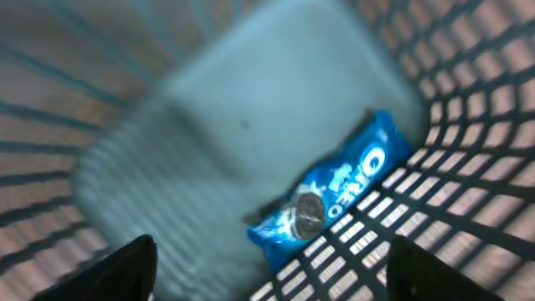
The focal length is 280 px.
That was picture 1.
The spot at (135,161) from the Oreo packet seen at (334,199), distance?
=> ~22.1 cm.
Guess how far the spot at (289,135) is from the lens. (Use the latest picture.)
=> ~31.9 cm.
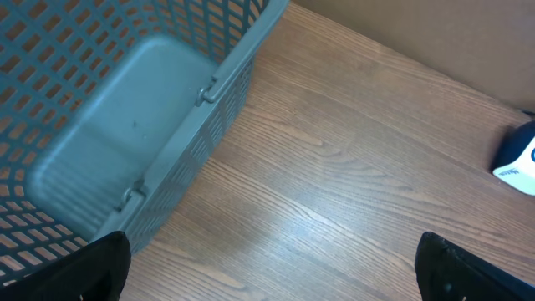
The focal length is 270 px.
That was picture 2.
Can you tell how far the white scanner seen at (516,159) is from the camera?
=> ~46.7 cm.
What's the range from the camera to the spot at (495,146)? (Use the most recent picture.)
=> ~52.9 cm.
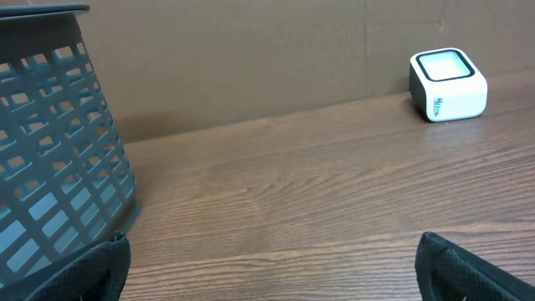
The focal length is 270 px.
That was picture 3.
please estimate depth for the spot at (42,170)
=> ~24.9 cm.
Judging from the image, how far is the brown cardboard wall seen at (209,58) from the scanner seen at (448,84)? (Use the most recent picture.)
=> ~45.4 cm.
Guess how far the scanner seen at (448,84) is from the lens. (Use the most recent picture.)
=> ~43.6 cm.
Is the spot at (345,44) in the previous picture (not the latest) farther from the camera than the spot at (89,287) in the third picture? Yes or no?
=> Yes.
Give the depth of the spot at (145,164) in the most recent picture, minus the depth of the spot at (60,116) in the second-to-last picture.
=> 11.0 cm.
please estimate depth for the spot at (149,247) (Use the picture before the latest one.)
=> ~45.6 cm.
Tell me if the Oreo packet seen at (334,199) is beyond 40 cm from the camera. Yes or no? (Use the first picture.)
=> No.
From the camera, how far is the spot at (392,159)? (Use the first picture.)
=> ~29.2 cm.
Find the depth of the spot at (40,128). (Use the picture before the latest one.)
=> ~41.6 cm.
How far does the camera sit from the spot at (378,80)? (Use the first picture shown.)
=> ~32.3 cm.
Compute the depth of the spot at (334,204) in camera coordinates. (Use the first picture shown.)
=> ~28.3 cm.
